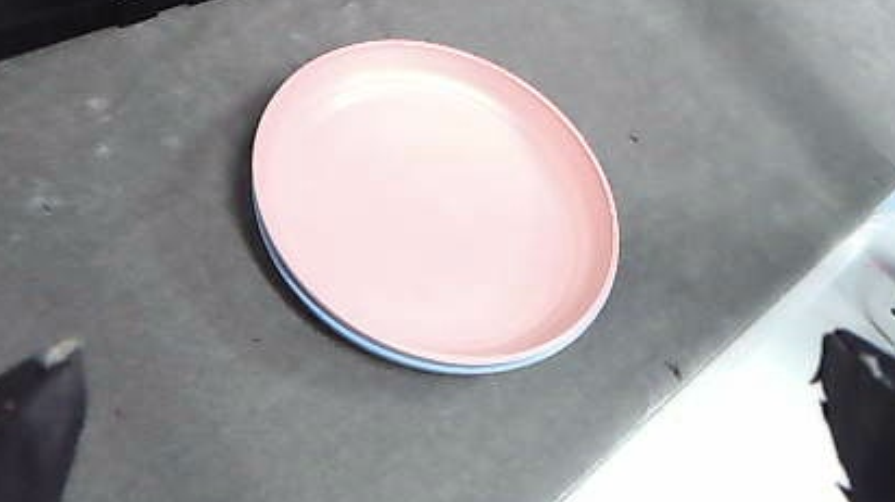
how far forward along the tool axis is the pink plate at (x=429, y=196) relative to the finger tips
Estimated 392 millimeters.
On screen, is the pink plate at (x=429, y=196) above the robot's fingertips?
Yes.
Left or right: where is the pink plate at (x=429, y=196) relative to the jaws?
Looks like left.
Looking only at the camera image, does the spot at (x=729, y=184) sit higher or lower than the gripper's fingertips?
The spot at (x=729, y=184) is higher in the camera image.
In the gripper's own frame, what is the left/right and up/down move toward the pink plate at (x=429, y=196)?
Move 16 millimeters to the left and 155 millimeters down.
